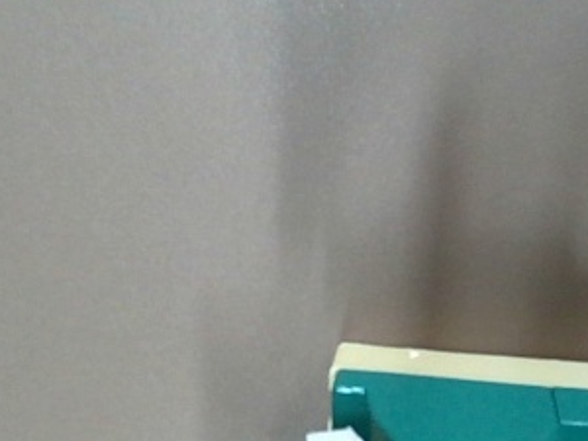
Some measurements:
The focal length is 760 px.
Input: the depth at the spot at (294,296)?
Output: Around 195 mm.
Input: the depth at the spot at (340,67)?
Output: Around 179 mm.
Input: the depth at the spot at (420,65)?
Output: Around 176 mm.
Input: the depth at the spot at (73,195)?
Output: Around 200 mm.
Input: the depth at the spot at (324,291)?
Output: Around 193 mm.
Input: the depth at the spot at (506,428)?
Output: Around 157 mm.
